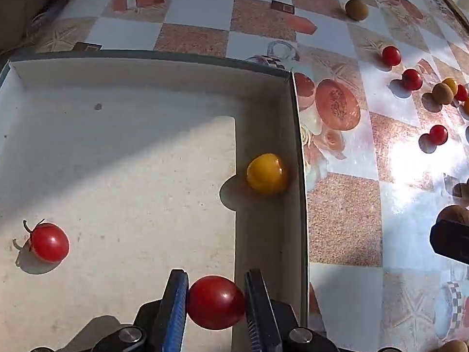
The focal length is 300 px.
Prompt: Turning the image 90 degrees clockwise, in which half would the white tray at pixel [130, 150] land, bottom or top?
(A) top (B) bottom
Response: A

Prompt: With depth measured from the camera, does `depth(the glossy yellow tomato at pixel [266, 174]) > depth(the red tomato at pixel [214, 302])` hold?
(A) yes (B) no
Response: A

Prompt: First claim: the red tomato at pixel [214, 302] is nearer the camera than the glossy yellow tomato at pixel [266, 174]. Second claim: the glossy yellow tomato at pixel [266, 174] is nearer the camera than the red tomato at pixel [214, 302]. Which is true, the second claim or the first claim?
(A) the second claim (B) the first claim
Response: B

